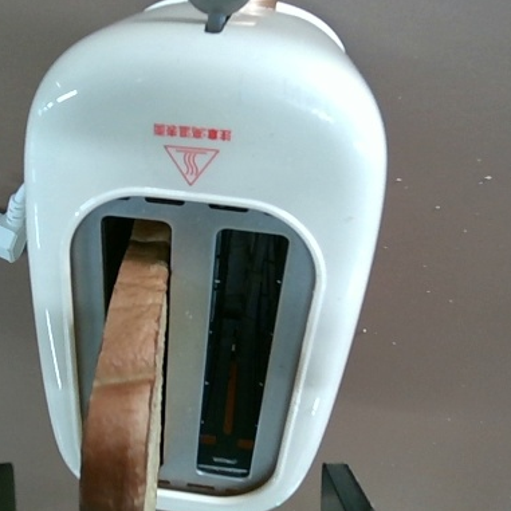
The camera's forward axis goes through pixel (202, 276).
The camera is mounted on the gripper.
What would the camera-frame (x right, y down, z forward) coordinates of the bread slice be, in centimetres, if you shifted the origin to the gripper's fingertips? (-1.1, -2.5, -1.4)
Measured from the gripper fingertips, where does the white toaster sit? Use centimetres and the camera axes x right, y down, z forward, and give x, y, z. (1.1, -10.2, -0.1)
